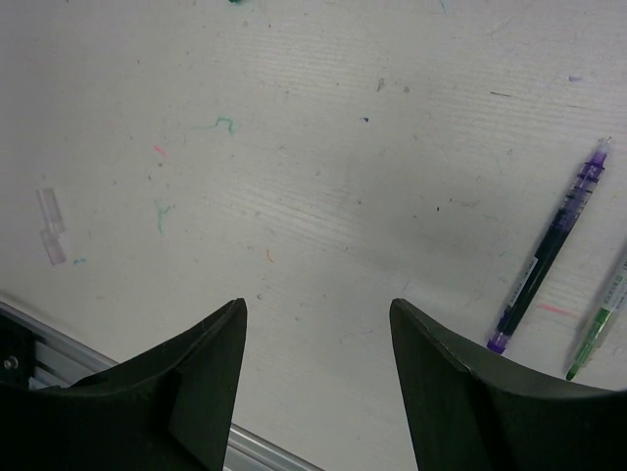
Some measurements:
- In this image, is the pen cap @ (46, 198) less than 80 centimeters from the tips of the fingers? Yes or no?
- yes
- does the gripper need to shift right to line up with the green pen @ (605, 311)
Yes or no?
- yes
- distance from camera to the green pen @ (605, 311)?
- From the viewpoint of this photo, the green pen @ (605, 311) is 19.1 centimeters away.
